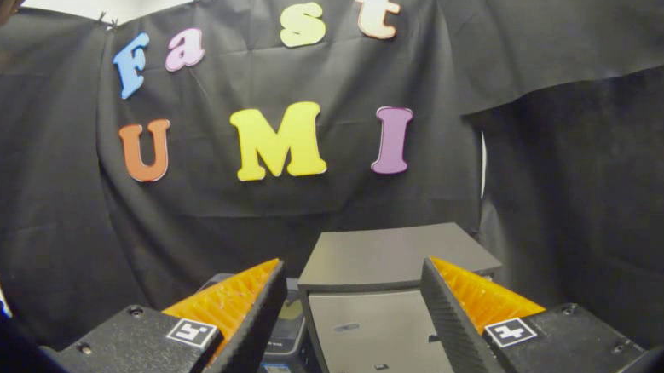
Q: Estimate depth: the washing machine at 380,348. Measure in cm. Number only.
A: 51.2
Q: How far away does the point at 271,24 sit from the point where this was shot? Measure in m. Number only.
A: 0.948
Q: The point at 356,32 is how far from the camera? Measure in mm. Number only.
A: 964
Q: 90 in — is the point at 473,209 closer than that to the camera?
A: yes
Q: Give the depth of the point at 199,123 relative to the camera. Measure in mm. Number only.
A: 1036
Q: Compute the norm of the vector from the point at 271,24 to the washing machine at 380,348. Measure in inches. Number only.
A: 52.6
